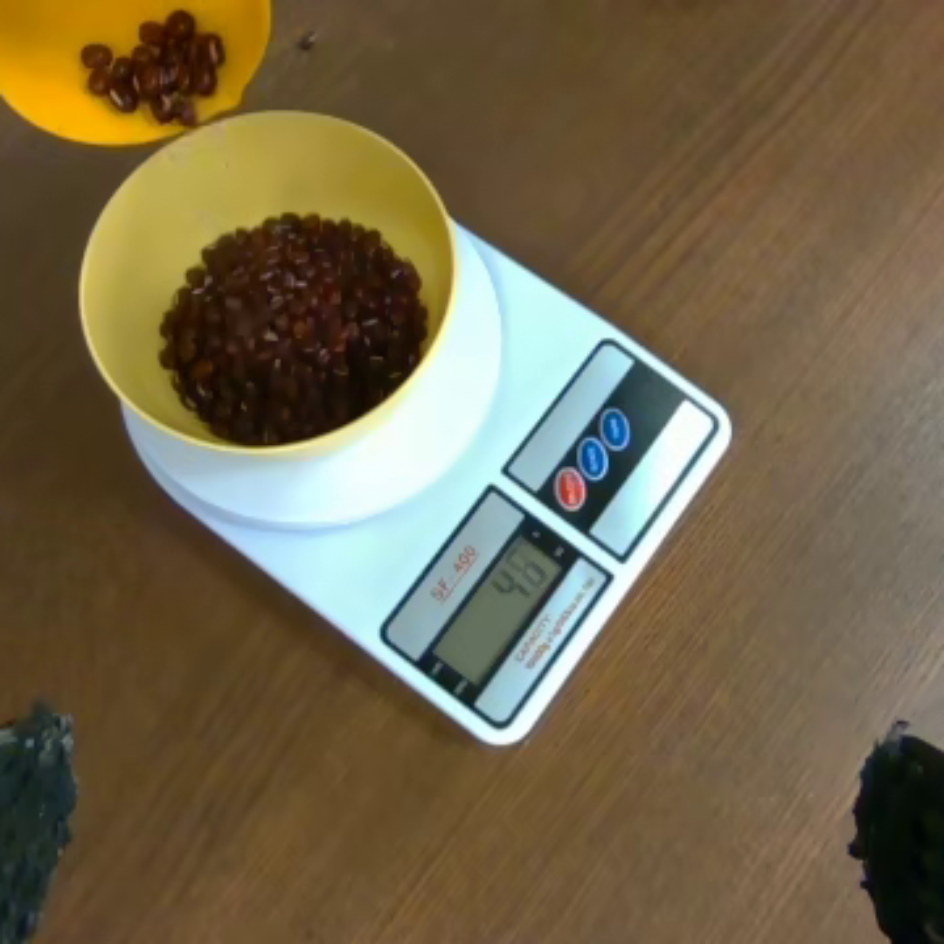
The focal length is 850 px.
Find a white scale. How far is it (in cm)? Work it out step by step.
Pixel: (462, 536)
Opposite edges: (305, 599), (543, 282)
Span in the image = sqrt((543 - 305)**2 + (599 - 282)**2) = 396 px
Real span ~ 15.1 cm
Distance = focal length * real span / span in the image = 850 * 15.1 / 396 = 32.4 cm
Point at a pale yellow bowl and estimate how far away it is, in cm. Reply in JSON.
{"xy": [263, 166], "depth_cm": 30.0}
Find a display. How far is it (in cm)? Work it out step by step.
Pixel: (515, 588)
Opposite edges: (453, 669), (540, 551)
Span in the image = sqrt((540 - 453)**2 + (669 - 551)**2) = 147 px
Real span ~ 5.2 cm
Distance = focal length * real span / span in the image = 850 * 5.2 / 147 = 30.1 cm
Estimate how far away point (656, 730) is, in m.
0.309
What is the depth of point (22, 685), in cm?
31.6
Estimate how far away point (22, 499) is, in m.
0.337
